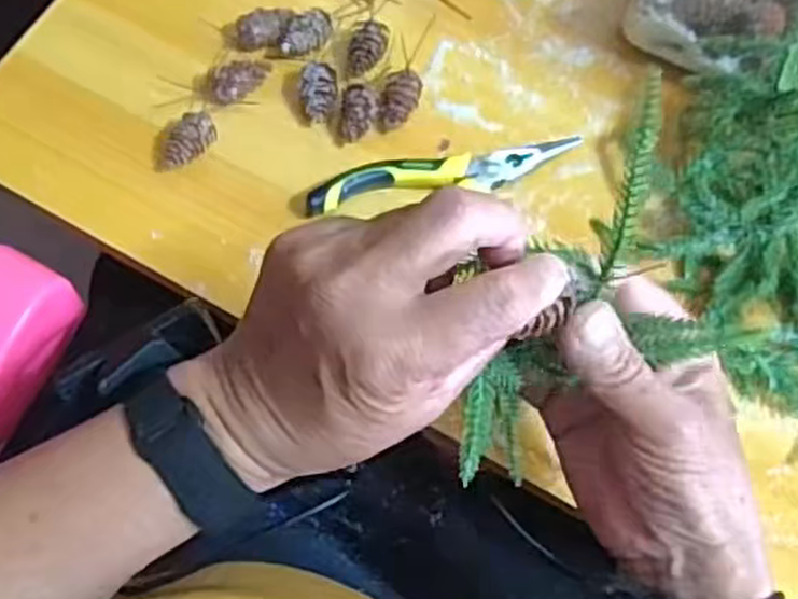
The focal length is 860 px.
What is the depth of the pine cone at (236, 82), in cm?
49.8
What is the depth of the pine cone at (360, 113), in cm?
49.6
